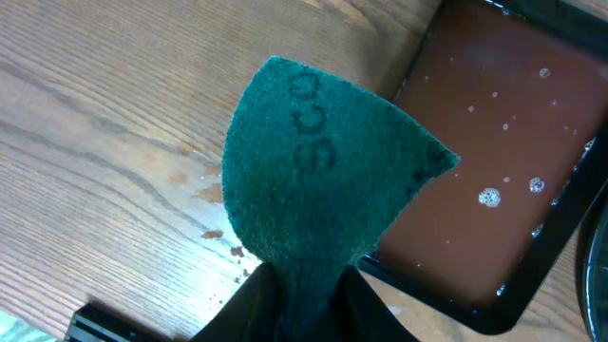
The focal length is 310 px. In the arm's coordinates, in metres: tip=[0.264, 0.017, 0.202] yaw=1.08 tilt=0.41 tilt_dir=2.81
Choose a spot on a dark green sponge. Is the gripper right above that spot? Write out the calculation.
Dark green sponge: at (332, 158)
Going straight down, the gripper lands at: (303, 280)
Error right in the image ≈ 0.008 m
Error up in the image ≈ 0.037 m
Image right, in the arm's axes = (cos(yaw), sin(yaw)) = (cos(1.08), sin(1.08)) = (0.471, 0.882)
Image up, in the arm's axes = (-sin(yaw), cos(yaw)) = (-0.882, 0.471)
Move = error right × image right + error up × image up = 0.008 × (0.471, 0.882) + 0.037 × (-0.882, 0.471) = (-0.029, 0.024) m
New position = tip + move = (0.264, 0.017) + (-0.029, 0.024) = (0.235, 0.041) m
Distance to move = √((-0.029)² + 0.024²) = 0.038 m
Lined up (within 0.02 m)? 0.038 ≥ 0.02, so no
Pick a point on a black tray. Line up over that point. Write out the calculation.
Black tray: at (558, 18)
Going straight down, the gripper lands at: (303, 280)
Error right in the image ≈ 0.203 m
Error up in the image ≈ 0.155 m
Image right, in the arm's axes = (cos(yaw), sin(yaw)) = (cos(1.08), sin(1.08)) = (0.471, 0.882)
Image up, in the arm's axes = (-sin(yaw), cos(yaw)) = (-0.882, 0.471)
Move = error right × image right + error up × image up = 0.203 × (0.471, 0.882) + 0.155 × (-0.882, 0.471) = (-0.041, 0.252) m
New position = tip + move = (0.264, 0.017) + (-0.041, 0.252) = (0.223, 0.269) m
Distance to move = √((-0.041)² + 0.252²) = 0.255 m
Lined up before moving (within 0.02 m)? 0.255 ≥ 0.02, so no
